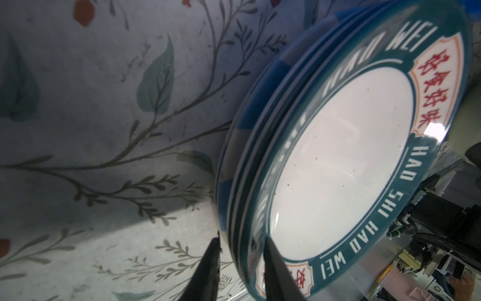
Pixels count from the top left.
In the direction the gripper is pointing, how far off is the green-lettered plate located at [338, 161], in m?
Still 0.041 metres.

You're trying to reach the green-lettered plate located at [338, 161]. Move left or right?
Right, no doubt.

